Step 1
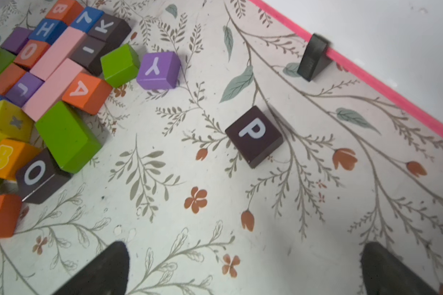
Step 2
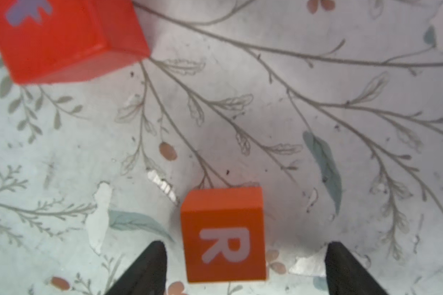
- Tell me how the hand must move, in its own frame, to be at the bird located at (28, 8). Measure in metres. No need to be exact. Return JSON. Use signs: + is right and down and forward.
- {"right_m": -0.06, "down_m": -0.08, "forward_m": 0.01}
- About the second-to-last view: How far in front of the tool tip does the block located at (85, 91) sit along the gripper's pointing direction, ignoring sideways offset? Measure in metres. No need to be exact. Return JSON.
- {"value_m": 0.14}
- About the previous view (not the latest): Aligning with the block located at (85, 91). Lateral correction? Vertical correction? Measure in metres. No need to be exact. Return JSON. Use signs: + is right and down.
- {"right_m": -0.15, "down_m": -0.01}
